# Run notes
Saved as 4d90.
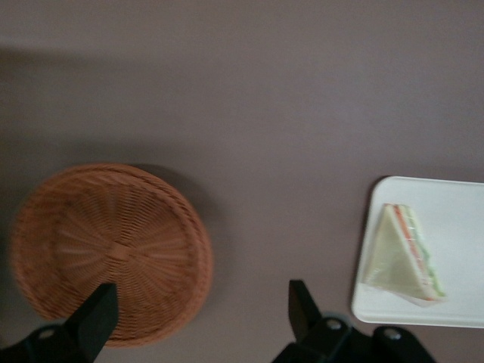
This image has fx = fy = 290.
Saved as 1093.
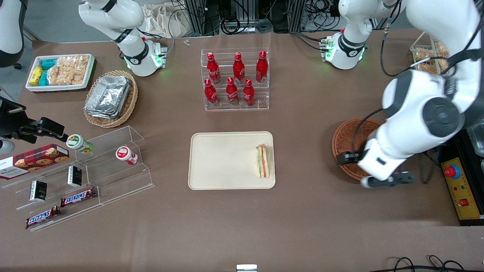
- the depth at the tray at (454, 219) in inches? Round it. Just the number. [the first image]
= 19
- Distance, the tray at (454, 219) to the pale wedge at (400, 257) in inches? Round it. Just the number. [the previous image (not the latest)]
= 5
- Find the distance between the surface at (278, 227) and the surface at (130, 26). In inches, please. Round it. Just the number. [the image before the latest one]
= 15
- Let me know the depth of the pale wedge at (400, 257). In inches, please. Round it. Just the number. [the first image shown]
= 18
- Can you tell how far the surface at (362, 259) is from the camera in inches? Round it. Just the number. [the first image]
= 20
